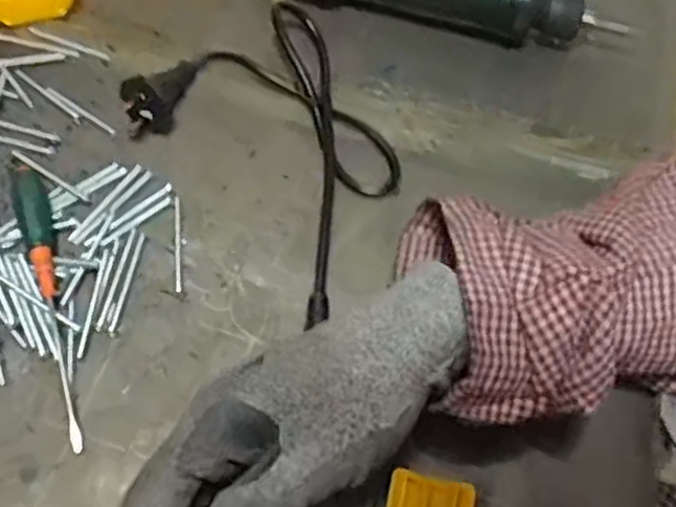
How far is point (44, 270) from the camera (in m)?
0.365
